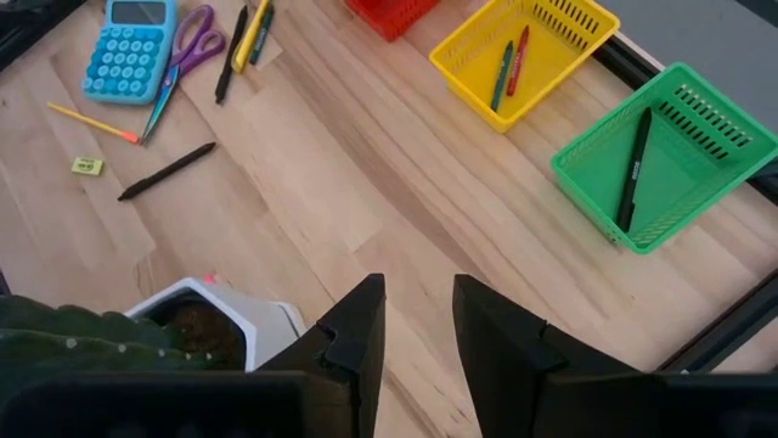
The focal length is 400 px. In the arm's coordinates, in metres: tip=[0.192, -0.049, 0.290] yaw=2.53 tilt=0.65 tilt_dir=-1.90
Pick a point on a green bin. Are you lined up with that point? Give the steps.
Green bin: pixel (709, 145)
Where the gripper would land if lowered vertically: (460, 316)
Offset right in the picture: about 0.245 m
Offset up in the picture: about 0.159 m
Picture right, in the arm's axes = (cos(yaw), sin(yaw)) = (cos(2.53), sin(2.53)) = (-0.819, 0.574)
Picture up, in the arm's axes = (-sin(yaw), cos(yaw)) = (-0.574, -0.819)
Move = offset right * picture right + offset up * picture up = 0.245 * (-0.819, 0.574) + 0.159 * (-0.574, -0.819) = (-0.292, 0.010) m
Target = tip + move = (0.192, -0.049) + (-0.292, 0.010) = (-0.100, -0.039) m
Distance to move = sqrt((-0.292)^2 + 0.010^2) = 0.292 m
Lined up (within 0.02 m)? 0.292 >= 0.02, so no
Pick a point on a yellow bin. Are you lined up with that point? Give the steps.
Yellow bin: pixel (571, 24)
Where the gripper would land if lowered vertically: (460, 316)
Offset right in the picture: about 0.133 m
Offset up in the picture: about 0.300 m
Picture right, in the arm's axes = (cos(yaw), sin(yaw)) = (cos(2.53), sin(2.53)) = (-0.819, 0.574)
Picture up, in the arm's axes = (-sin(yaw), cos(yaw)) = (-0.574, -0.819)
Move = offset right * picture right + offset up * picture up = 0.133 * (-0.819, 0.574) + 0.300 * (-0.574, -0.819) = (-0.281, -0.169) m
Target = tip + move = (0.192, -0.049) + (-0.281, -0.169) = (-0.089, -0.218) m
Distance to move = sqrt((-0.281)^2 + (-0.169)^2) = 0.328 m
Lined up (within 0.02 m)? 0.328 >= 0.02, so no
